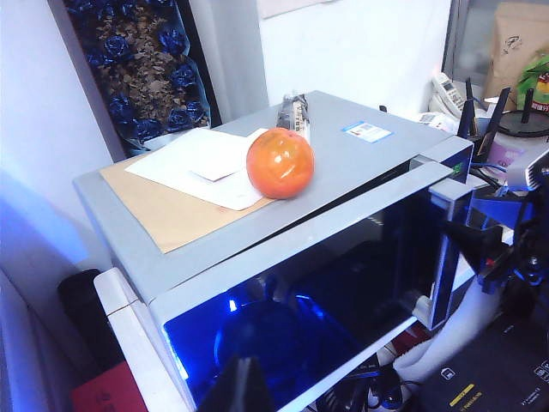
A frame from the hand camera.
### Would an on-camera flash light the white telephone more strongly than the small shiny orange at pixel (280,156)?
no

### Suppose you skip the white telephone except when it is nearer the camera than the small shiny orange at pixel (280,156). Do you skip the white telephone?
yes

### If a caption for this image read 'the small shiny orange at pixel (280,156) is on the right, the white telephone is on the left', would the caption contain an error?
yes

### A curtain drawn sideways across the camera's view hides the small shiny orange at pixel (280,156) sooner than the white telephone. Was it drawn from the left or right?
left

